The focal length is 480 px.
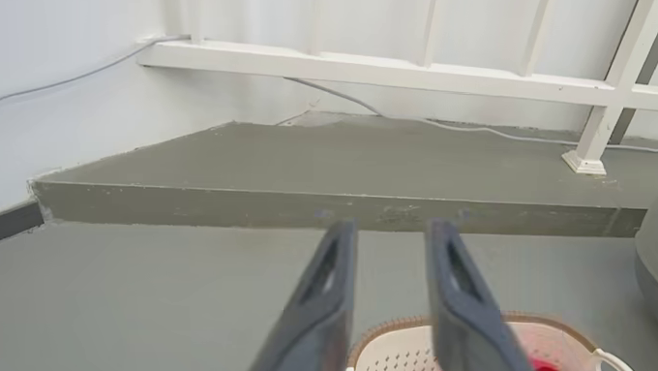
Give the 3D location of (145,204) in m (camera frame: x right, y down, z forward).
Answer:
(-0.291, 0.032, 0.785)

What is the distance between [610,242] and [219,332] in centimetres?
71.9

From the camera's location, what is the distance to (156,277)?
2.328ft

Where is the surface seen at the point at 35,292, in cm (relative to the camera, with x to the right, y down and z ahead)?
(-40.0, 14.6, 67.0)

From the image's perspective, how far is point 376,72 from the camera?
81.5 cm

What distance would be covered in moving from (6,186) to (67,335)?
257 mm

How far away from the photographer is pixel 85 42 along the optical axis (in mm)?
712

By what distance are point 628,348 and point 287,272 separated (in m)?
0.52

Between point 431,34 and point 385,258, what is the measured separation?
0.38m

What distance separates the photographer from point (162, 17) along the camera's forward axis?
77.9 cm

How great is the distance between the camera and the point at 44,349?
1.959 feet

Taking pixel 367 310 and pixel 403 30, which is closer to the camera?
pixel 367 310

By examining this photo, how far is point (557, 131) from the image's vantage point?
109.7cm

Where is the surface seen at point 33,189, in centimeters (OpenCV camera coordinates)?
(-44.7, 0.7, 75.4)

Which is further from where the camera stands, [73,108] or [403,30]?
[403,30]

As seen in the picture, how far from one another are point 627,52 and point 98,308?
96.6 cm

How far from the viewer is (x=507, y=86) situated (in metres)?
0.83

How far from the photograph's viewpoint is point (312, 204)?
799 mm

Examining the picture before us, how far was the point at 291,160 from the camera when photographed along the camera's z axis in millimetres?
876

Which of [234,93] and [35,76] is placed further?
[234,93]

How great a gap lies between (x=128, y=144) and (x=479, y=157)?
654mm
